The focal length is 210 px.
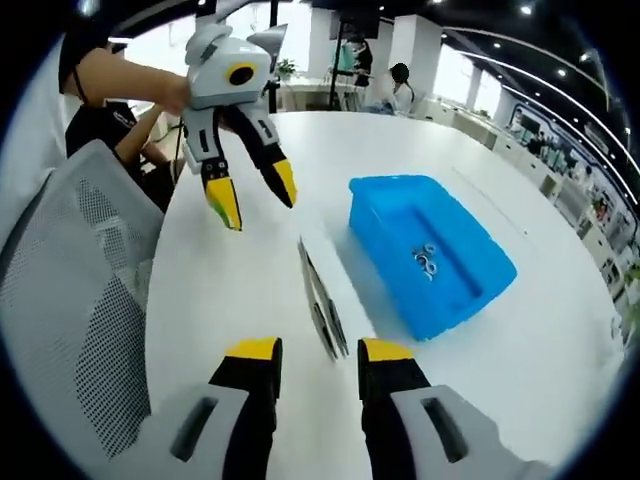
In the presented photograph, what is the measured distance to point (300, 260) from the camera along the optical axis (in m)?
0.202

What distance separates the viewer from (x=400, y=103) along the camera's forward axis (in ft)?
6.084

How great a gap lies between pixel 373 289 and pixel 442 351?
0.286 feet

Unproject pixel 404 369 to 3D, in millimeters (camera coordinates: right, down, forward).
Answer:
(34, 52, 72)

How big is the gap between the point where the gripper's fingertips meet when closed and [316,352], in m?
0.028

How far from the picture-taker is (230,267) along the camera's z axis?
0.622 feet

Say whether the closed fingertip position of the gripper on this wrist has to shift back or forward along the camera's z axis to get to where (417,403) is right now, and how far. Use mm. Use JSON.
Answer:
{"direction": "back", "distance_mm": 76}

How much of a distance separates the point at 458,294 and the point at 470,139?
3.285ft

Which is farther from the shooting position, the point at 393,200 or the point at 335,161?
the point at 335,161

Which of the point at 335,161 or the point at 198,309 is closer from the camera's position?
the point at 198,309

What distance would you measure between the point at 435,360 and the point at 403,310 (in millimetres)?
54

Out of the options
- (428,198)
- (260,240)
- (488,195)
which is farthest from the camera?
(488,195)

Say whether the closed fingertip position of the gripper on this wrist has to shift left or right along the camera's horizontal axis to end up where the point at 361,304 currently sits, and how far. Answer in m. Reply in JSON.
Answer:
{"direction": "right", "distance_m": 0.030}

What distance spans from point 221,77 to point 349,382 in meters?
0.264

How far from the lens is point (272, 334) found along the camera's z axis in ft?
0.493

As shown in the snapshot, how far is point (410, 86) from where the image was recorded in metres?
1.749

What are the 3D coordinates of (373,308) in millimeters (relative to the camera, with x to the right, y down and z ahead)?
(44, 55, 172)

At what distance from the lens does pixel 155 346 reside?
4.83 inches

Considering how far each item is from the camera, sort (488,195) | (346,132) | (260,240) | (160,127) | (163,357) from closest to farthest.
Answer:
(163,357) < (260,240) < (488,195) < (346,132) < (160,127)

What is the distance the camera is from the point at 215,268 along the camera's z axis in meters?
0.187

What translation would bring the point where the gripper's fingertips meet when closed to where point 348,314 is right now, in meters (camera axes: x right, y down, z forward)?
(0.018, -0.003, 0.042)

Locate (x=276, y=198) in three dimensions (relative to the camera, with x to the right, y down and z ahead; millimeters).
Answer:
(-60, -60, 267)

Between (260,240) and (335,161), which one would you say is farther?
(335,161)

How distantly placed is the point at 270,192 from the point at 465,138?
3.205 ft

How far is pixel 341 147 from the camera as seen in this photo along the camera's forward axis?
15.94 inches

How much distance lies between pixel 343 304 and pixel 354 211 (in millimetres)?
98

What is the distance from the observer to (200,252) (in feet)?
0.649
